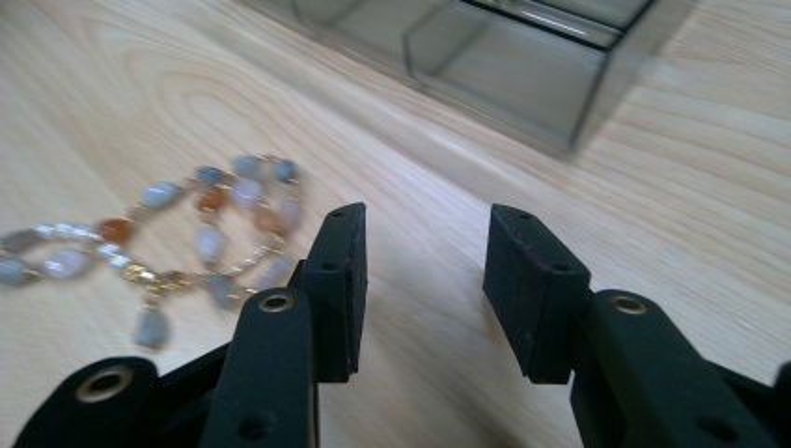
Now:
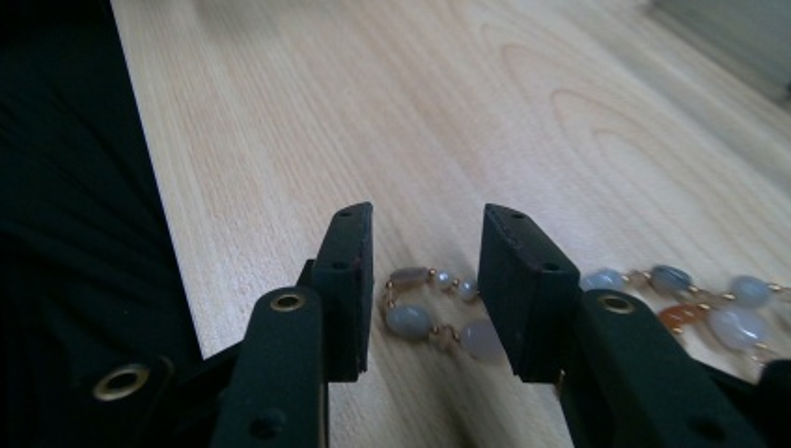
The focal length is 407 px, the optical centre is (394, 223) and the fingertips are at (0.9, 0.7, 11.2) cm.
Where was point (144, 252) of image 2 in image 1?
out of view
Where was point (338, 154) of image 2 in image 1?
out of view
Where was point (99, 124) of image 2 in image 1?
out of view
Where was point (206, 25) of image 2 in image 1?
out of view
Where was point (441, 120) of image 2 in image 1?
[69, 124]
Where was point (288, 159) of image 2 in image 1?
out of view
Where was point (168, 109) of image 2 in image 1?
out of view
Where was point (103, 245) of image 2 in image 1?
out of view
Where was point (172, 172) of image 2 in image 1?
out of view
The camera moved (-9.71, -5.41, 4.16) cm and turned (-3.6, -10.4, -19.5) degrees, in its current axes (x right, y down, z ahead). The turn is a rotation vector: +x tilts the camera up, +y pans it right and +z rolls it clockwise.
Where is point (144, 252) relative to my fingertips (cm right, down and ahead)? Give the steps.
In image 1: out of view, so can't triangulate
Estimated depth: about 13.9 cm
Right of the camera = (x - centre x) * depth / focal length = (144 - 394) * 13.9 / 407 = -8.5 cm
Down from the camera = (y - centre y) * depth / focal length = (252 - 223) * 13.9 / 407 = 1.0 cm
Offset = (right, down, depth) - fingertips = (-8.5, 1.0, 13.9) - (0.9, 0.7, 11.2) = (-9.4, 0.3, 2.7) cm
Between the fingers? no
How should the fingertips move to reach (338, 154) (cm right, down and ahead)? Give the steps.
In image 1: out of view, so can't triangulate
Estimated depth: about 13.8 cm
Right of the camera = (x - centre x) * depth / focal length = (338 - 394) * 13.8 / 407 = -1.9 cm
Down from the camera = (y - centre y) * depth / focal length = (154 - 223) * 13.8 / 407 = -2.3 cm
Offset = (right, down, depth) - fingertips = (-1.9, -2.3, 13.8) - (0.9, 0.7, 11.2) = (-2.8, -3.0, 2.6) cm
Between the fingers? no
